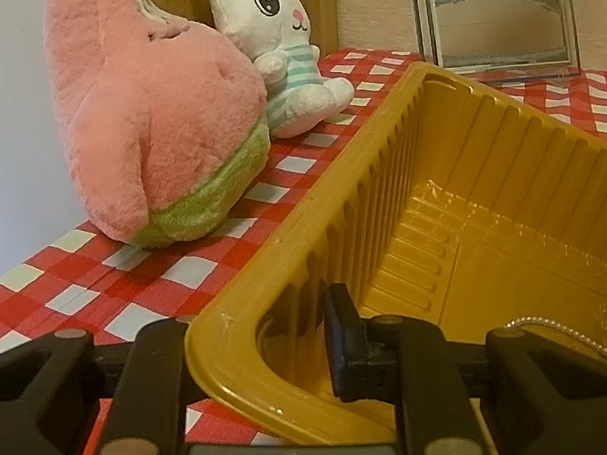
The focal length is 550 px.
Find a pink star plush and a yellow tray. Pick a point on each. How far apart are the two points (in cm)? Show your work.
Pink star plush: pixel (152, 91), depth: about 31.3 cm
Yellow tray: pixel (522, 173), depth: about 31.2 cm
Difference across the image: about 22.5 cm
Depth difference = 31.3 - 31.2 = 0.1 cm
Straight-line distance = sqrt(difference across the image^2 + depth difference^2) = sqrt(22.5^2 + 0.1^2) = 22.5 cm
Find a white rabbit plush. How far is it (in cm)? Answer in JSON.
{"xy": [278, 39], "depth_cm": 48.5}
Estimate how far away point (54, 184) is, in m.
0.463
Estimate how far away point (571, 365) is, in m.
0.076
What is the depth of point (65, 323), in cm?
29.6
